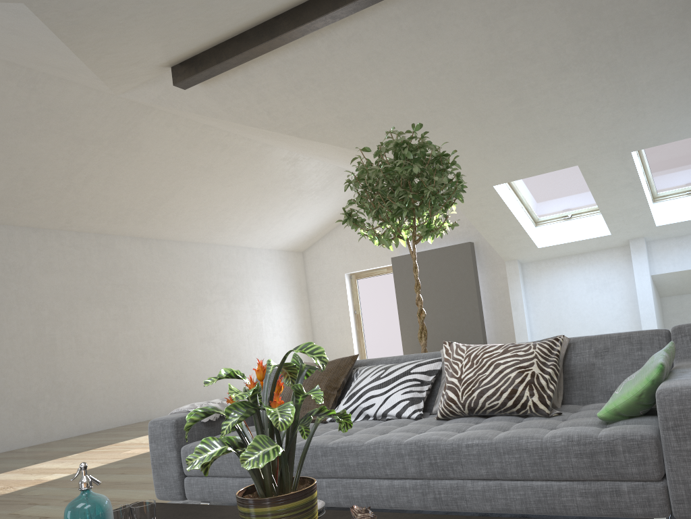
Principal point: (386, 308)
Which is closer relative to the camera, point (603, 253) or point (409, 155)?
point (409, 155)

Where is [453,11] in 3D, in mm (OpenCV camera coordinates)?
(562, -2528, 5086)

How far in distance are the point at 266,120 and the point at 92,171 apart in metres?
2.40

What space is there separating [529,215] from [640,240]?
1.58 metres

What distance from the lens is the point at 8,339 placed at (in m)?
7.34

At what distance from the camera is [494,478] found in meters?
2.07

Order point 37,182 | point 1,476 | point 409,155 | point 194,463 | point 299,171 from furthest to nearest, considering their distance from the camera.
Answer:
1. point 299,171
2. point 37,182
3. point 1,476
4. point 409,155
5. point 194,463

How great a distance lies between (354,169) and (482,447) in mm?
8308

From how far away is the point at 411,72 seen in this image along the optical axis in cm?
578

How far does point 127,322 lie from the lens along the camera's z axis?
882cm

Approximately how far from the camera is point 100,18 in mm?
3774

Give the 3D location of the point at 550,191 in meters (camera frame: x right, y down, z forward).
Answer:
(2.25, -1.62, 8.24)

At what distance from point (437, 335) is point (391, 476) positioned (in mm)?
8646

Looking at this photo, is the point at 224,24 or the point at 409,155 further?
the point at 224,24

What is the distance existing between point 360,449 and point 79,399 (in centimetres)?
700

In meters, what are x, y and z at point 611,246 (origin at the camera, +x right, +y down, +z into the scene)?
(3.31, -0.91, 8.81)

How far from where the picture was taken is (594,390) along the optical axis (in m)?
2.57

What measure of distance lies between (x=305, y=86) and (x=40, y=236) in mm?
4331

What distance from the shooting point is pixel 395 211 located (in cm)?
338

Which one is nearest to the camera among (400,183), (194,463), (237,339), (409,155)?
(194,463)

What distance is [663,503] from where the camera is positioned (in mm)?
1807

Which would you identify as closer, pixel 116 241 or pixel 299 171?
pixel 116 241

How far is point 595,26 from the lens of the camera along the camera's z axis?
5134mm
